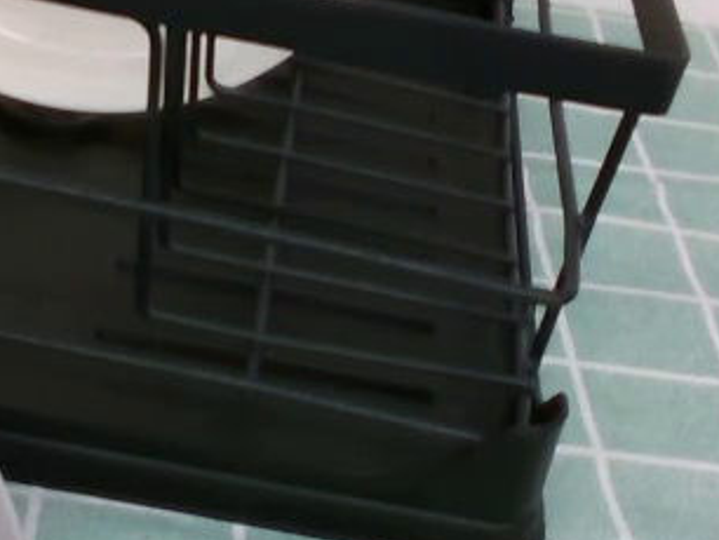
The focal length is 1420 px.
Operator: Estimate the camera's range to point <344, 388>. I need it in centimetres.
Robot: The depth is 37.8 cm.
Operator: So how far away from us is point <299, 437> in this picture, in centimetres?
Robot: Maybe 35.4 cm.
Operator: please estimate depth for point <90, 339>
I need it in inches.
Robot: It's 14.4 in away.
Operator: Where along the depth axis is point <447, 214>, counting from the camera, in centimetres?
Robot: The depth is 45.5 cm.
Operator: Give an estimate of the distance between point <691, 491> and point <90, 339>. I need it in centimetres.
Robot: That's roughly 17.0 cm.
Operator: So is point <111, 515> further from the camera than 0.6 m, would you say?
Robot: No.
